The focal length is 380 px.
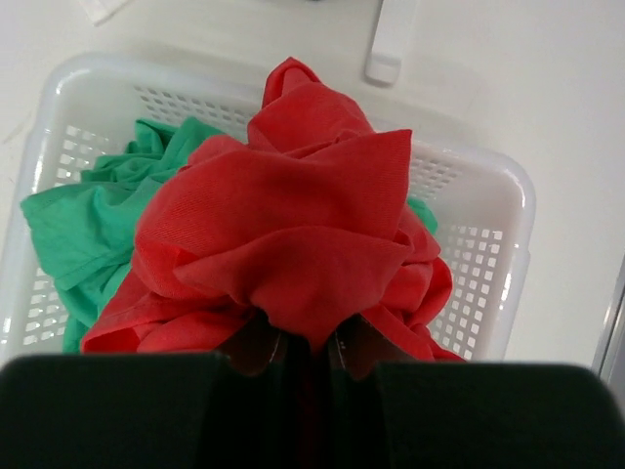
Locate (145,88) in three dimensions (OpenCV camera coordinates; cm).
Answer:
(-11.9, -10.6, 26.7)

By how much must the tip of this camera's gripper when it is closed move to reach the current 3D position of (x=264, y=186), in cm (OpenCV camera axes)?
(-1.2, -3.2, -4.4)

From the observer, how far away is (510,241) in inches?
10.68

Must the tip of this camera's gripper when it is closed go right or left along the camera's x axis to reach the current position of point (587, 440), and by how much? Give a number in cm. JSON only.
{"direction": "right", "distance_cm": 2.3}

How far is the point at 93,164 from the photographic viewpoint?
0.280 metres

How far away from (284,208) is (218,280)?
26mm

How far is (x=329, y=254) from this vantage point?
0.093m

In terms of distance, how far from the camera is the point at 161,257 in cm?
10.5

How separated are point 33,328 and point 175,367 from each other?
30.9cm

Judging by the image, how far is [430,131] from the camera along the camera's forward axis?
0.367 m

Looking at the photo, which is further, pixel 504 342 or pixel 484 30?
pixel 484 30

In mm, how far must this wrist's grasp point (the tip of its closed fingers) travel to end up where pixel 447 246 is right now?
225

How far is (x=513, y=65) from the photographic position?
367 millimetres

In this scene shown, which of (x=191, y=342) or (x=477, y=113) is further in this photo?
(x=477, y=113)

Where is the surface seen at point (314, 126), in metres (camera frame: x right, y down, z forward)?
(0.000, -0.040, 0.133)

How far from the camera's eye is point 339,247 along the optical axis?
95 millimetres

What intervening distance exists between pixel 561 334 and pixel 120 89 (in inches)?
17.89

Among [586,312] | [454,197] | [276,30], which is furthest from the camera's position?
[586,312]

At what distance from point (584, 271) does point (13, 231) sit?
1.633 ft

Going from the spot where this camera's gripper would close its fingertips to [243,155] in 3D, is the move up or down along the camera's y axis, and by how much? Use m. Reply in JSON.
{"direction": "up", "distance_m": 0.041}

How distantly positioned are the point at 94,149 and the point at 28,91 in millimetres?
143

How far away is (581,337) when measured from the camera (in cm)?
38.6

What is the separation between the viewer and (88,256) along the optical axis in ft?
0.856

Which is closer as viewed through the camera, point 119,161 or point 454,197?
point 119,161

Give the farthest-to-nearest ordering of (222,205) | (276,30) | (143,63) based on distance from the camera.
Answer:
1. (276,30)
2. (143,63)
3. (222,205)

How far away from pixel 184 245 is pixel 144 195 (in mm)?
173

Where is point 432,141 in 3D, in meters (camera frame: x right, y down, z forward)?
(0.082, -0.068, 0.263)
